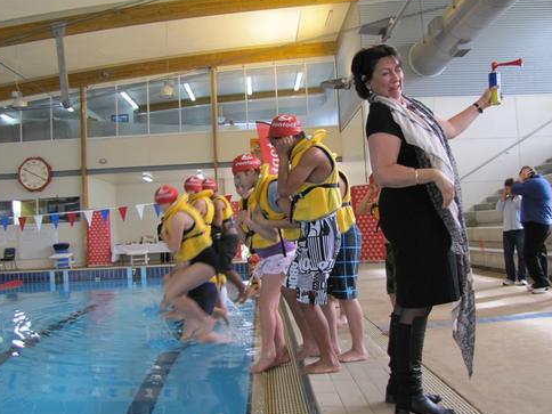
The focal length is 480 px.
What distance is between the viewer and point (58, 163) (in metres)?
16.5

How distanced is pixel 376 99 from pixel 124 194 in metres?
18.0

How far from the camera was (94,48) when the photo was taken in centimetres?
1433

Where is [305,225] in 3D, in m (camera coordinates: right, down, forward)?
(0.16, 0.10, 2.65)

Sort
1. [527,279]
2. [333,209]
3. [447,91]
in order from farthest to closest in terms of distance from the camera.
[447,91], [527,279], [333,209]

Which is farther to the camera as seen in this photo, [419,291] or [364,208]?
[364,208]

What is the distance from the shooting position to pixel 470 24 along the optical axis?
27.7 ft

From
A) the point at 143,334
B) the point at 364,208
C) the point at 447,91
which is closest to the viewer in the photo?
the point at 364,208

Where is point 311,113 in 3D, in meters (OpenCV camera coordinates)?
(1.24, -3.22, 16.72)

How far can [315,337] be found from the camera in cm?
279

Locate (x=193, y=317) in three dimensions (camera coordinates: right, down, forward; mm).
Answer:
(-797, 1067, 4599)

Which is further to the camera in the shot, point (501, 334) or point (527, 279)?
point (527, 279)

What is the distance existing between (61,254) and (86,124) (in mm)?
4508

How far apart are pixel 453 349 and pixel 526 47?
11.1m

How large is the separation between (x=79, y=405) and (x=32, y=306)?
5.88m

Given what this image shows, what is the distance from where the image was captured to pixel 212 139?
1632cm

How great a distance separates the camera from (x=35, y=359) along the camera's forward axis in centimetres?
430

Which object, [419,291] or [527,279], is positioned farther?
[527,279]

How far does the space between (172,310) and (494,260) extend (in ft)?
17.9

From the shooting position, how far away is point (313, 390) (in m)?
2.48

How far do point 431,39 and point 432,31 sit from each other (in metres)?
0.15

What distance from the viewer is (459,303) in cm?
194

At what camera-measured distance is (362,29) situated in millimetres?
9642
